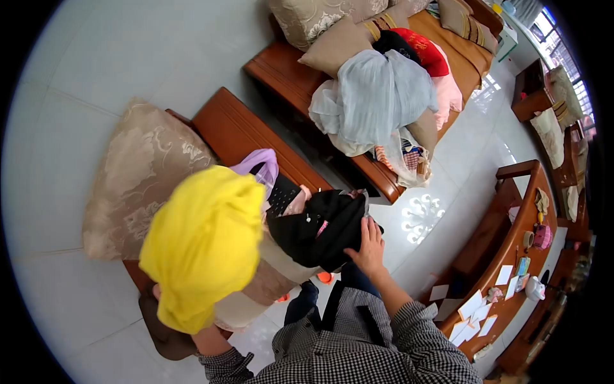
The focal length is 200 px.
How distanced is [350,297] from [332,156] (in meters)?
0.65

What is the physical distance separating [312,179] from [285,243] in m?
0.21

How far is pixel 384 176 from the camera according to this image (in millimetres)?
564

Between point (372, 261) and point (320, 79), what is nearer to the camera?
point (372, 261)

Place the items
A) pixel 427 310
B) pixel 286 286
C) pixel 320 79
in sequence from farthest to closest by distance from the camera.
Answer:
1. pixel 286 286
2. pixel 320 79
3. pixel 427 310

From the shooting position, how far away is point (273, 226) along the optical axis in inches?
22.52

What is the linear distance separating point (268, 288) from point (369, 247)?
536 millimetres

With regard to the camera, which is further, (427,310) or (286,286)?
(286,286)

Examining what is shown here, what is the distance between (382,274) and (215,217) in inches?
15.07

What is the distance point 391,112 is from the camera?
46.8cm

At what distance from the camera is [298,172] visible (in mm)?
591

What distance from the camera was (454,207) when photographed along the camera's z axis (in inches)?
40.19

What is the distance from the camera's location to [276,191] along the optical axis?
1.940 feet

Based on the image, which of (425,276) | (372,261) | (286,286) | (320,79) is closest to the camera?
(372,261)

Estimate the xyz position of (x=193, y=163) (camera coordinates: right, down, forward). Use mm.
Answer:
(-364, -72, 599)

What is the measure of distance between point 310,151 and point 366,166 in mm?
717

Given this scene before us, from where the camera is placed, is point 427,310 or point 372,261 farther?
point 372,261

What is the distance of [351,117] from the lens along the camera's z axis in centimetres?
49.4

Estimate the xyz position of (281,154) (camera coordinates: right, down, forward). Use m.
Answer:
(-0.060, -0.094, 0.609)

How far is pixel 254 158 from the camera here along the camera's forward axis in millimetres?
556

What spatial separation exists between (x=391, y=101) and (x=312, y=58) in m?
0.25

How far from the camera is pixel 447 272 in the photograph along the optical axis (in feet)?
3.15

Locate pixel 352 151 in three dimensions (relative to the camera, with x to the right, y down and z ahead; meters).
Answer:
(0.148, -0.096, 0.546)
